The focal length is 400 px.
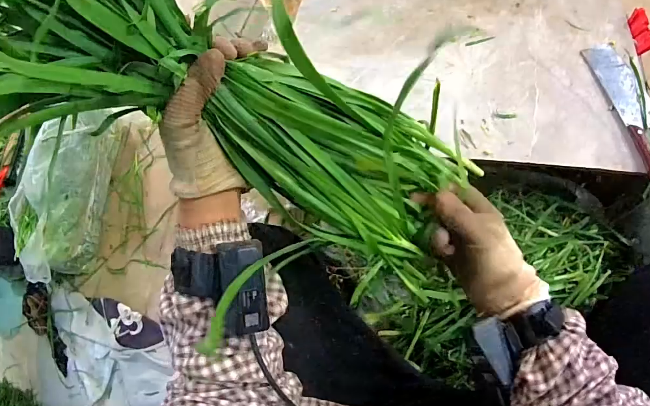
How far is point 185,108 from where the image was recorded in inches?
9.84

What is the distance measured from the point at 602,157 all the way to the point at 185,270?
57.0 cm

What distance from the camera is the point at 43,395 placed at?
3.706ft

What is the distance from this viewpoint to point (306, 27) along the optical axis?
766 mm

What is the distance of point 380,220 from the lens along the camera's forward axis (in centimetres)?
34.4

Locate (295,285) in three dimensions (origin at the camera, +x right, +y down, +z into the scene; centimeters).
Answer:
(-4.8, 12.9, 62.2)

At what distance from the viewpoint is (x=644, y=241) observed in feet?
1.719

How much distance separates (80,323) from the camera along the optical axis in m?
1.159

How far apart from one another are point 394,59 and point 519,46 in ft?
0.745

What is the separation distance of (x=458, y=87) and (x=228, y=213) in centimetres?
46.7

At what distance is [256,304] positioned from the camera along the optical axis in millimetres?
282

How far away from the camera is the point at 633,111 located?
48.4 centimetres

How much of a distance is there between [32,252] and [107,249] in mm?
288

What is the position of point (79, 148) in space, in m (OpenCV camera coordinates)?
(-0.767, -0.163, 1.066)

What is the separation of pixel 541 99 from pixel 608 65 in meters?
0.159

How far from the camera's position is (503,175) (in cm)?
65.1

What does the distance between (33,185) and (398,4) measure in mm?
1030

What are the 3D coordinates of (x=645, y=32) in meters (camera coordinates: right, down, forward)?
(0.581, -0.316, 0.508)
